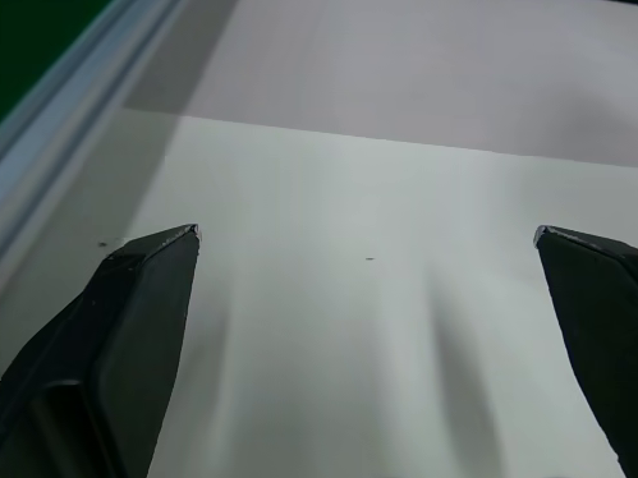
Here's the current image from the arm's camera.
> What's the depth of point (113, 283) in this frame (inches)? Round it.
Approx. 3 in.
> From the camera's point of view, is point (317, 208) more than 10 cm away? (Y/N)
Y.
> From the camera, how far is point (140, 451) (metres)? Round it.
Approx. 0.07 m.
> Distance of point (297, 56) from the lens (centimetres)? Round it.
Approx. 27 cm.
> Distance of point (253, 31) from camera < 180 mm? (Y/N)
N.
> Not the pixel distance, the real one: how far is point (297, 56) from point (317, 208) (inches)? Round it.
Approx. 5 in.
